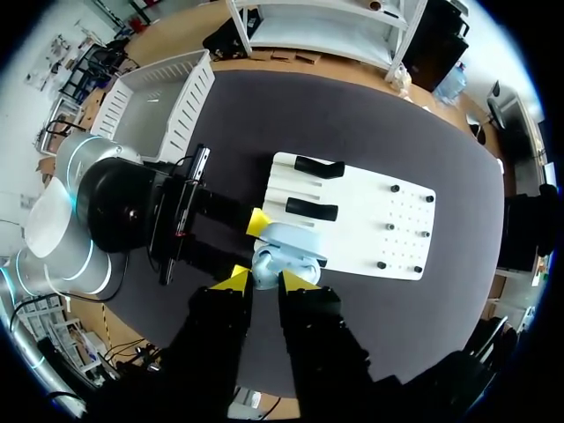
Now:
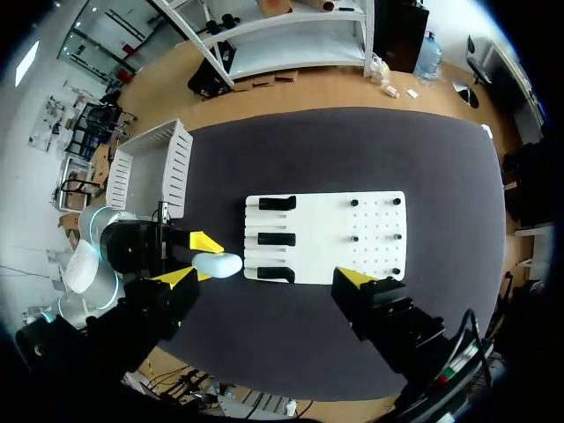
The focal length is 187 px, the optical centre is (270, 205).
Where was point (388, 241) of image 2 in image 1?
[416, 237]
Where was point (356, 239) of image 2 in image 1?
[392, 227]
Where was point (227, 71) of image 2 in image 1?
[249, 37]
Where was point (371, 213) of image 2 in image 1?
[407, 204]
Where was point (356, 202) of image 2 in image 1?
[397, 188]
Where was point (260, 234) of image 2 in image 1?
[291, 200]
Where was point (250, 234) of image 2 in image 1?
[273, 199]
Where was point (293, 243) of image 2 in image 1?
[333, 218]
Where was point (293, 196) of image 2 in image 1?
[339, 164]
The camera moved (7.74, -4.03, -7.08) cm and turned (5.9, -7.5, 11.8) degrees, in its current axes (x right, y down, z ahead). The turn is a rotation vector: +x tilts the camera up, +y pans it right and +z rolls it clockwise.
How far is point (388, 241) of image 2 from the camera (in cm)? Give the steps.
Match in image 1: (416, 237)
Lens distortion: too large to triangulate
Estimated depth ≈ 26.9 cm
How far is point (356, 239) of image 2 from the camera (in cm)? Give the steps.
Match in image 1: (392, 227)
Lens distortion: too large to triangulate
Estimated depth ≈ 28.4 cm
